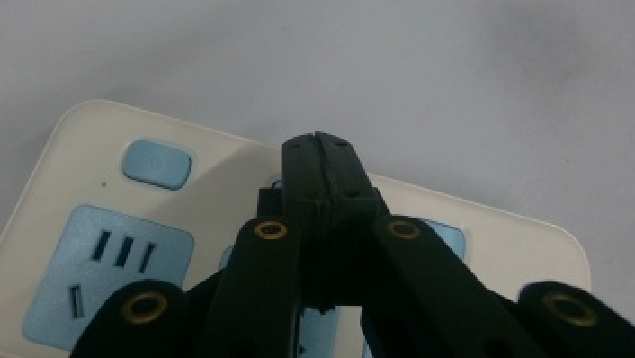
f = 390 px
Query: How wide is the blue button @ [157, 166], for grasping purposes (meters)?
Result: 0.012 m
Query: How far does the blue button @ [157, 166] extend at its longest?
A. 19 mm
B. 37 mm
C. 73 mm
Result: A
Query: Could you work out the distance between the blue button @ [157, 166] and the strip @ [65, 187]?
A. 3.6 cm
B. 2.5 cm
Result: B
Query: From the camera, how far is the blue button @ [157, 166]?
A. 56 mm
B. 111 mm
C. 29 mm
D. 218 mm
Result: B
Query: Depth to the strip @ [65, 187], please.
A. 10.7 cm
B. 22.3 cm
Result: A
